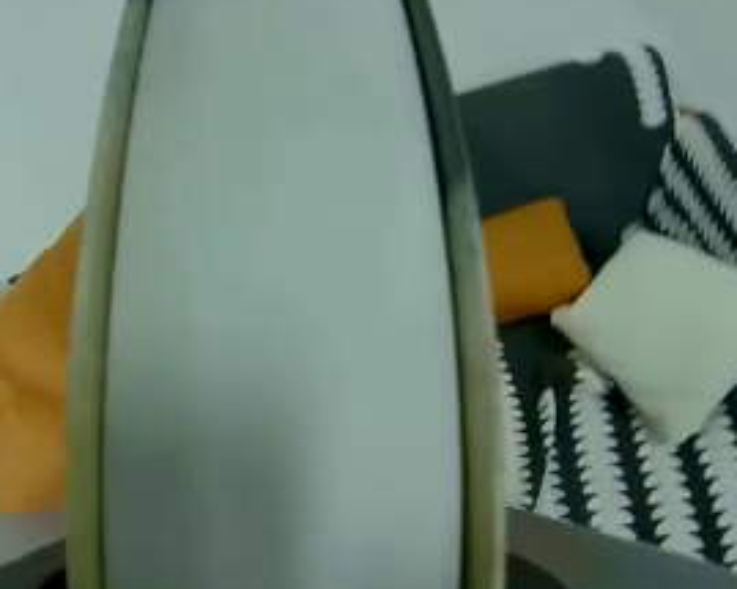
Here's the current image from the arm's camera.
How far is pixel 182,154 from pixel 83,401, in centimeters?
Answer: About 4.3 centimeters.
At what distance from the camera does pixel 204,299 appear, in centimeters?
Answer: About 6.0 centimeters.
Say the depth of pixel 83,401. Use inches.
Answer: About 2.0 inches.
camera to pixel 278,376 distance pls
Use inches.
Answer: About 2.4 inches.
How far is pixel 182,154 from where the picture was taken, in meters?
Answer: About 0.062 meters.
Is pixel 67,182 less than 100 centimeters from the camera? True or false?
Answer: True.
